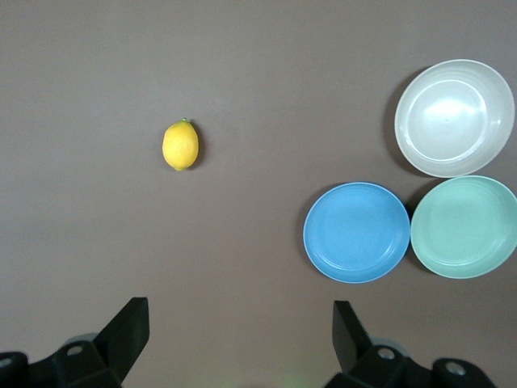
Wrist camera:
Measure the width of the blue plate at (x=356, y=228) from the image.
8in
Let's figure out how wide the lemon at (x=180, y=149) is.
3in
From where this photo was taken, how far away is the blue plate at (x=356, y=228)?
24in
